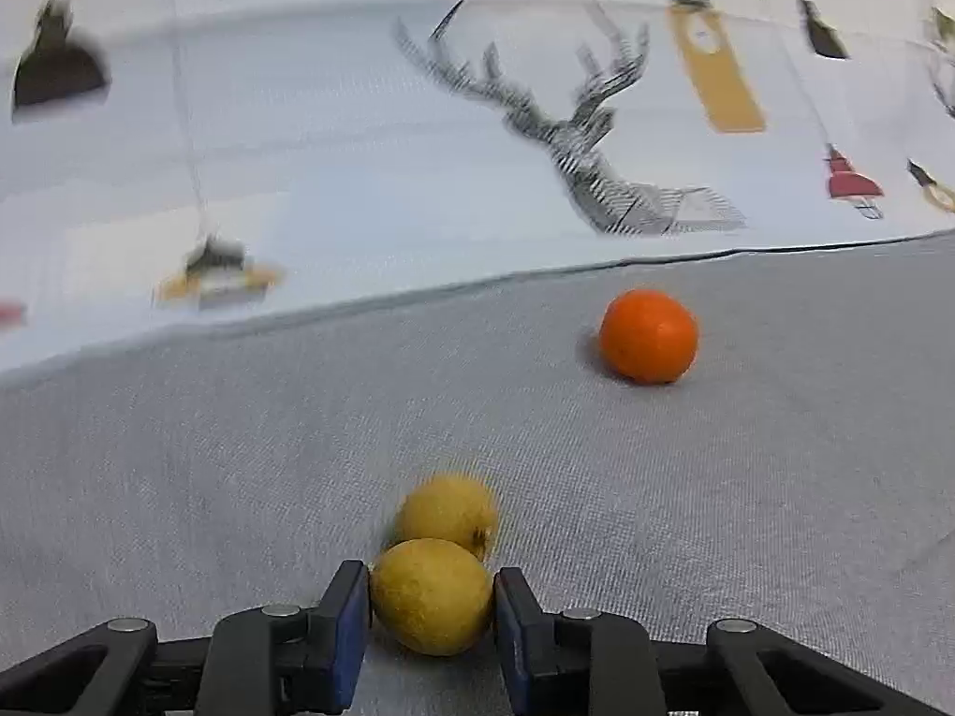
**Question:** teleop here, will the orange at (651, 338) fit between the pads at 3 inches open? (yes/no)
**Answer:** yes

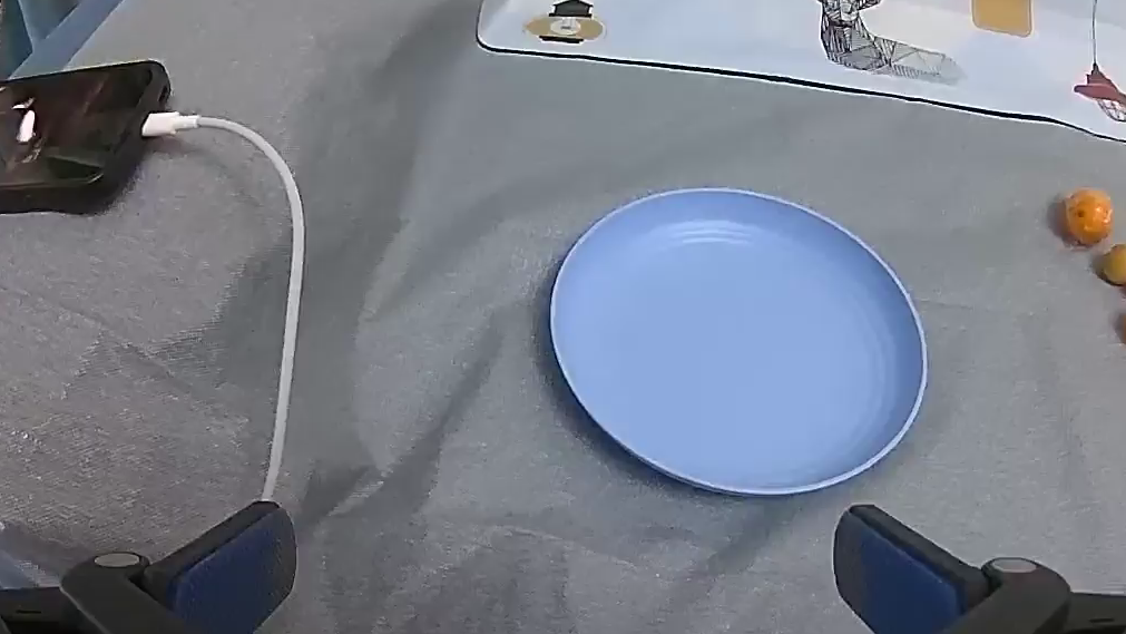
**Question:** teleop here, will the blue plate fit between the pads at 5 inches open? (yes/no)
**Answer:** no

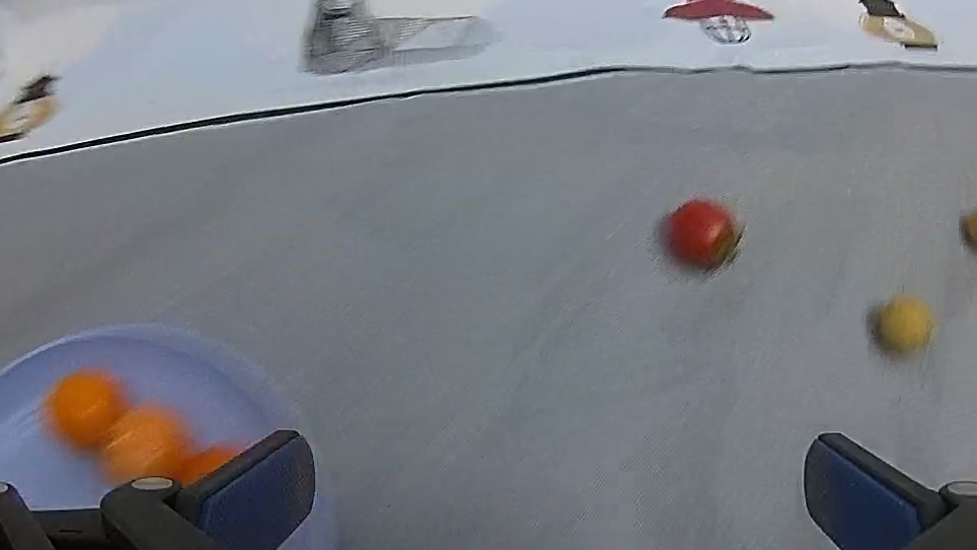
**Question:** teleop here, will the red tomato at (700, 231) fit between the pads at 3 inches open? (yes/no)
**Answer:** yes

